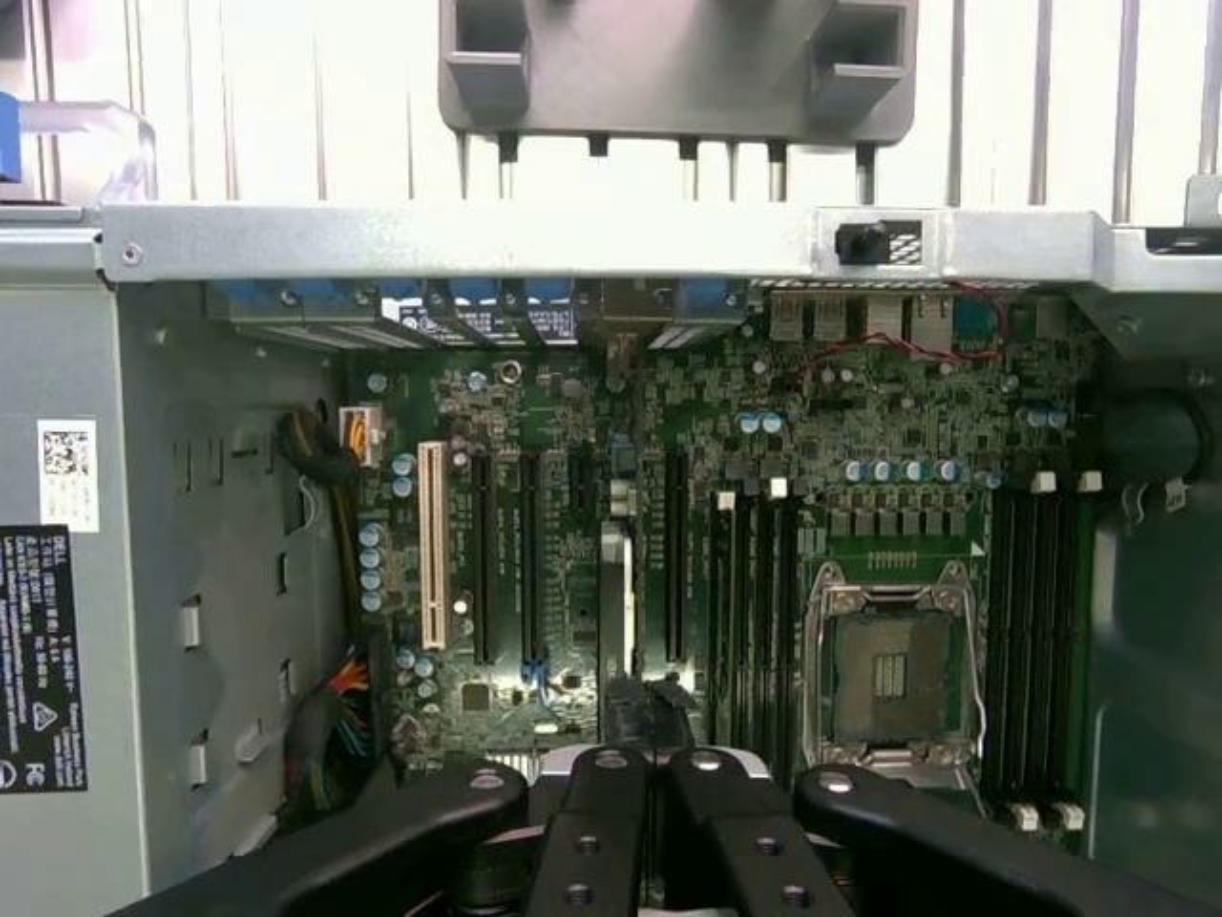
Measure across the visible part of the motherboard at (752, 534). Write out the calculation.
True size ≈ 31.2 cm
Edges: (360, 501), (1077, 563)
Size in pixels = √((1077 - 360)² + (563 - 501)²) = 720 px
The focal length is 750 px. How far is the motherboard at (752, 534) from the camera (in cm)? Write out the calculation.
Depth = focal length · true size / size in pixels = 750 · 31.2 / 720 = 32.5 cm
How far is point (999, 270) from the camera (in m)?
0.171
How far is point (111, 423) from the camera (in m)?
0.172
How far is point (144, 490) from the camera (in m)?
0.180
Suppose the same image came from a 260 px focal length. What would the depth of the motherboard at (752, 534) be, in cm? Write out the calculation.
Depth = focal length · true size / size in pixels = 260 · 31.2 / 720 = 11.3 cm
